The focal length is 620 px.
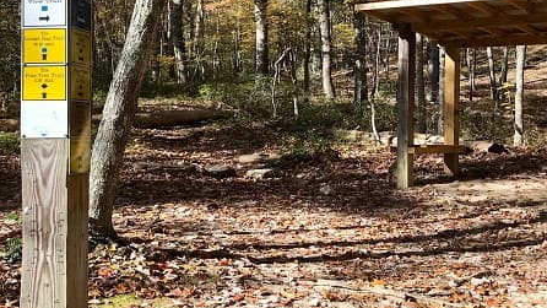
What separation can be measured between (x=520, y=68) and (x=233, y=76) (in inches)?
532

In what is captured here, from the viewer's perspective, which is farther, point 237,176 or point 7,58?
point 7,58

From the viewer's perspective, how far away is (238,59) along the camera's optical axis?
37050 millimetres

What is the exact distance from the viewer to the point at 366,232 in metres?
7.70

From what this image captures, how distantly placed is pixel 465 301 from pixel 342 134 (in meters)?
10.8

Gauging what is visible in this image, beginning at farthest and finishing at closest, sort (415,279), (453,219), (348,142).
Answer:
1. (348,142)
2. (453,219)
3. (415,279)

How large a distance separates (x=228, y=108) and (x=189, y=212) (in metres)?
11.2

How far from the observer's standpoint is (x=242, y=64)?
127 ft

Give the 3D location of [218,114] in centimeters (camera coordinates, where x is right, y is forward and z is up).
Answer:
(-158, 1862, 117)

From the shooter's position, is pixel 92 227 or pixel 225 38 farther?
pixel 225 38

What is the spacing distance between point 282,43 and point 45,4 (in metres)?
25.9

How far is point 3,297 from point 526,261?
15.9ft

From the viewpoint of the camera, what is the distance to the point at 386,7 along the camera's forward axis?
31.0 feet

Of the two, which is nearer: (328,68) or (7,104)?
(7,104)

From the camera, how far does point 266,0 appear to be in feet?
70.8

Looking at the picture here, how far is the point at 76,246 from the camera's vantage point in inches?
105

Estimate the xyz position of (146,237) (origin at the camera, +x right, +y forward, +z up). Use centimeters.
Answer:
(-138, 712, -91)

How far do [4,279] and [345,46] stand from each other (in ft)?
97.9

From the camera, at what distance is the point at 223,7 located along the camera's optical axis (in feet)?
88.4

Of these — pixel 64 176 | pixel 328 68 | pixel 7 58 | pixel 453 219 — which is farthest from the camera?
pixel 328 68

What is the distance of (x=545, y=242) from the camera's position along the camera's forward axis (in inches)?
273

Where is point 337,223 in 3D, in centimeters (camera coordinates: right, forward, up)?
(86, 820, -92)

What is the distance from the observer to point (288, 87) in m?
21.2
